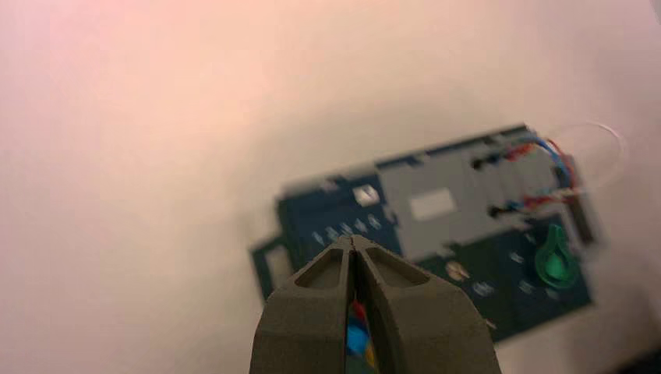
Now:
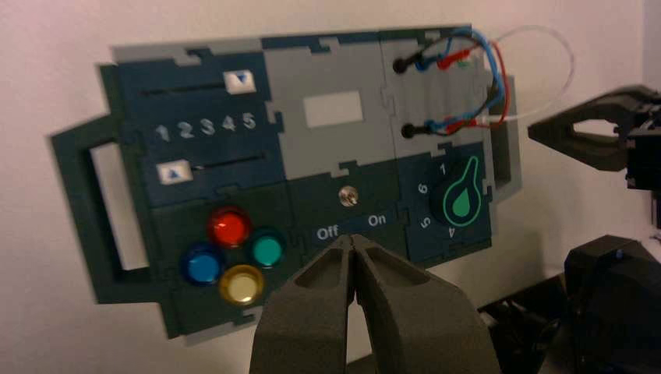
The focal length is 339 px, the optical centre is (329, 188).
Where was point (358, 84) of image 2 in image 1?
[447, 183]
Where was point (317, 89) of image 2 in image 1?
[418, 191]
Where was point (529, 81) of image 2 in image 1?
[588, 152]
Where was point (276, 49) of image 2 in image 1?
[386, 169]
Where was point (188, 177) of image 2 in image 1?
hidden
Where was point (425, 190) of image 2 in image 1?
[520, 259]
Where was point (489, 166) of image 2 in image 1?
[571, 232]
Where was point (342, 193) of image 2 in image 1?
[450, 268]
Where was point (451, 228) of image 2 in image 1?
[550, 290]
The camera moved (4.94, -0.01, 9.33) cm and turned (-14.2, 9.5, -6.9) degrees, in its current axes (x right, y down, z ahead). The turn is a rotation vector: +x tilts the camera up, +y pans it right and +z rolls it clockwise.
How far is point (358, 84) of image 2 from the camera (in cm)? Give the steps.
In image 1: (447, 183)
Lens distortion: small
Without the rotation = (447, 183) rotated by (14.2, -9.5, 6.9) degrees = (394, 110)
Disparity in x = 394 - 358 = 36 px
Pixels from centre = 394 - 329 = 65 px
Depth = (focal length * move right - pixels from centre * move ahead) / disparity = (339 * 4.94 - 65 * 9.33) / 36 = (1674.66 - 606.45) / 36 = 1068.21 / 36 = 29.7 cm
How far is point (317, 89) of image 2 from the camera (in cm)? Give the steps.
In image 1: (418, 191)
Lens distortion: small
Without the rotation = (418, 191) rotated by (14.2, -9.5, 6.9) degrees = (365, 114)
Disparity in x = 365 - 317 = 48 px
Pixels from centre = 365 - 329 = 36 px
Depth = (focal length * move right - pixels from centre * move ahead) / disparity = (339 * 4.94 - 36 * 9.33) / 48 = (1674.66 - 335.88) / 48 = 1338.78 / 48 = 27.9 cm
